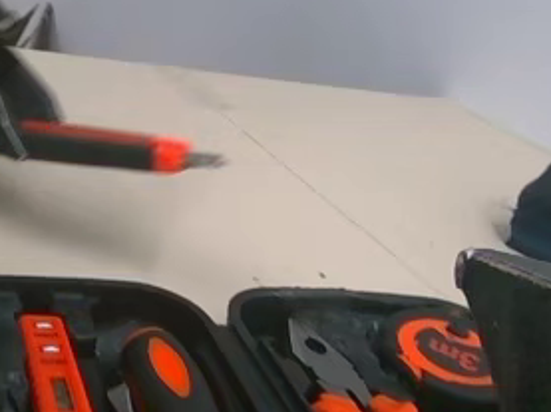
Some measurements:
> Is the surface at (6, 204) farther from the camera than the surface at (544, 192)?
No.
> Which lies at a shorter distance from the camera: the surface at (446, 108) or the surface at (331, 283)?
surface at (331, 283)
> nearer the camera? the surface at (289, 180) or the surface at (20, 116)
surface at (20, 116)
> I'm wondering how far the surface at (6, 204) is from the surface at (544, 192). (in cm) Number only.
37.7
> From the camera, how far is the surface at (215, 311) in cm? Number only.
37.8
